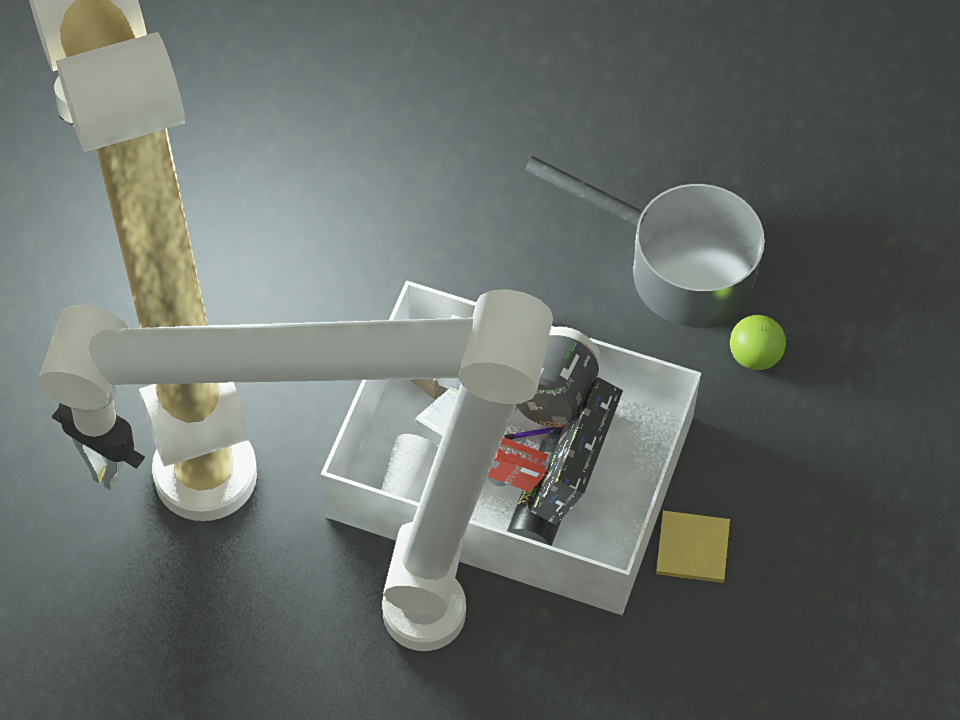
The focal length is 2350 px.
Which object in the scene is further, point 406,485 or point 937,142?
point 937,142

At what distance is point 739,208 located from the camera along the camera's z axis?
316.7 centimetres

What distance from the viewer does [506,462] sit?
2.925 metres

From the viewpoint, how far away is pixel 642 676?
2.908 meters

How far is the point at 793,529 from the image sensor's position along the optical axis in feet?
9.882

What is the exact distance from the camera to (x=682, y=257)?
321.3 cm

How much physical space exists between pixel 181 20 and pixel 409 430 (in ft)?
2.481

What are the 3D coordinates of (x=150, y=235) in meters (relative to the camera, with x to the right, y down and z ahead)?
(-0.362, -0.137, 2.580)

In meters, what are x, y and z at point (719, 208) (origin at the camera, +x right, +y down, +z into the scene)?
(0.325, -0.206, 3.195)

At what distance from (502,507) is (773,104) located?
29.62 inches

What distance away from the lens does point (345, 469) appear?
3.022m

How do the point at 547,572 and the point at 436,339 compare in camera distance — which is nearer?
the point at 436,339

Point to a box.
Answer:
[518, 465]

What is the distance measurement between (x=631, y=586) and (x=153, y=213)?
80.5 cm

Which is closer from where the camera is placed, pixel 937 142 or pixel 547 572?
pixel 547 572

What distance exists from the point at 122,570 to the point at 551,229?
2.482ft

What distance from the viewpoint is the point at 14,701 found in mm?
2881

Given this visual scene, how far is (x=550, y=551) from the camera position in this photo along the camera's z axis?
9.404ft
